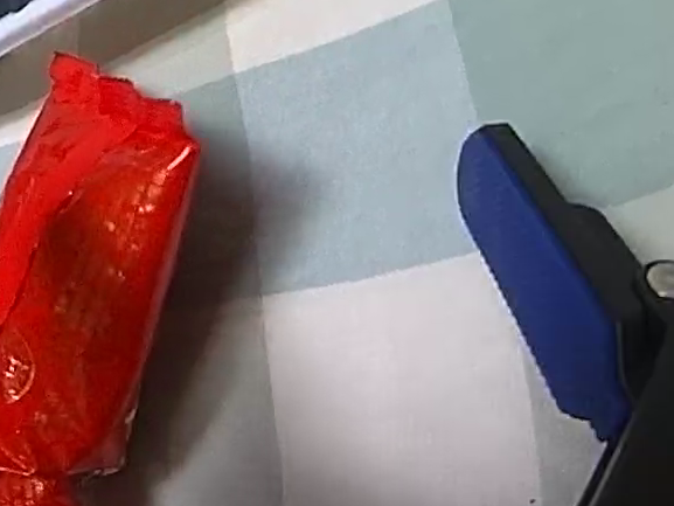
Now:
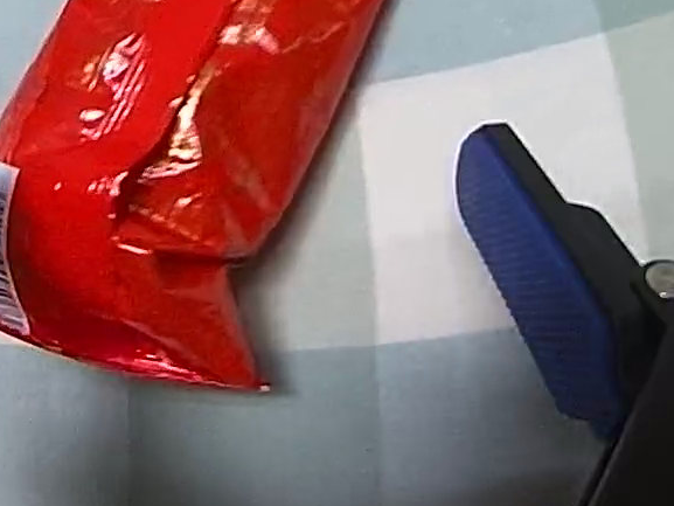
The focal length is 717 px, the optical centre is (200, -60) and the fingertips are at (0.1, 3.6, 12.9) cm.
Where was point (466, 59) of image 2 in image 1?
[365, 271]
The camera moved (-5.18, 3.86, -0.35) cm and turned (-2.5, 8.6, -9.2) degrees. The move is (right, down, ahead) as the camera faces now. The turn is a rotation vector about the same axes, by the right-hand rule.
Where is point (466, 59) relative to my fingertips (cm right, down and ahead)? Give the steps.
In image 1: (365, 271)
Lens distortion: noticeable, but triangulation still works here
Without the rotation = (365, 271) rotated by (2.5, -8.6, 9.2) degrees = (203, 241)
Parallax in x = 203 - 466 = -263 px
Pixels from centre = 203 - 200 = 3 px
Depth = (focal length * move right - pixels from centre * move ahead) / parallax = (717 * (-5.18) - 3 * (-0.35)) / (-263) = (-3714.06 - (-1.05)) / (-263) = -3713.01 / (-263) = 14.1 cm
Right of the camera ~ 5.5 cm
Down from the camera ~ 2.5 cm
From the fingertips = (right, down, depth) - fingertips = (5.5, 2.5, 14.1) - (0.1, 3.6, 12.9) = (5.4, -1.1, 1.2) cm
Would closing now pinch that exact spot? no
